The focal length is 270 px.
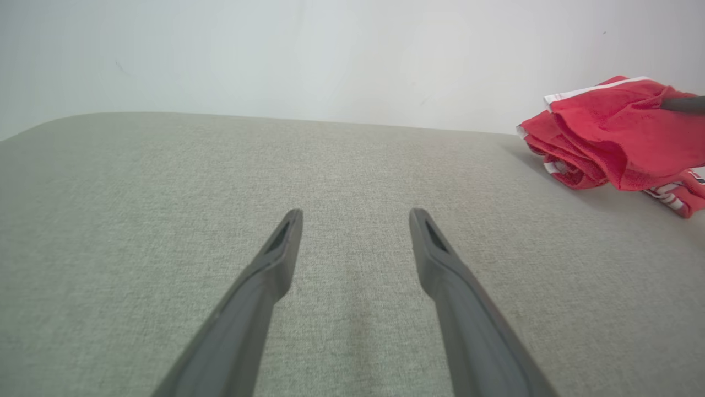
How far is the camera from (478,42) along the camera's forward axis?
51.6 cm

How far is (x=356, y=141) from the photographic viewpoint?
32.7cm

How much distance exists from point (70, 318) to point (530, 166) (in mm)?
435

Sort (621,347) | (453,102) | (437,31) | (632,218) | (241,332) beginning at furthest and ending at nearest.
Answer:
(453,102) > (437,31) > (632,218) > (621,347) > (241,332)

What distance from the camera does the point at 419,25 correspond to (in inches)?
19.12

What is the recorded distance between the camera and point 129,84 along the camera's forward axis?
0.46m

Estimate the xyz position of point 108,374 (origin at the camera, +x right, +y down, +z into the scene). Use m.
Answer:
(-0.110, 0.085, 0.117)

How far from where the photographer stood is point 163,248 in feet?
0.56

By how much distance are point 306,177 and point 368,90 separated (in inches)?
13.94

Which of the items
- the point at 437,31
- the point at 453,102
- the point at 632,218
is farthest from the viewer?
the point at 453,102

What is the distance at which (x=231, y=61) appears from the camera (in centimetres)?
47.0

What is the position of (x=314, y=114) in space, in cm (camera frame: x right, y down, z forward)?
(-6.9, -15.1, 54.5)

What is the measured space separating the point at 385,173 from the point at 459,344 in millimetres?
211

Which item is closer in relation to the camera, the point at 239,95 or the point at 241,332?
the point at 241,332

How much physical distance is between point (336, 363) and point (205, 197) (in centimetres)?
15.4

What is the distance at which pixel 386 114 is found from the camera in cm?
57.0

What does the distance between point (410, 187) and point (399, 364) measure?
0.493 feet

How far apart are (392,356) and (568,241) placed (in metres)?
0.19

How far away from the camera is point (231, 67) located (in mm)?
475

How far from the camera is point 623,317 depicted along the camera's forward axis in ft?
0.57

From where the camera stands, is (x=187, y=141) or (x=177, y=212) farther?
(x=187, y=141)

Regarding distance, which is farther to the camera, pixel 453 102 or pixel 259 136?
pixel 453 102

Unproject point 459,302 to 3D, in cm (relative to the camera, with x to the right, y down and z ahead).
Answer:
(2.8, 2.8, 6.7)
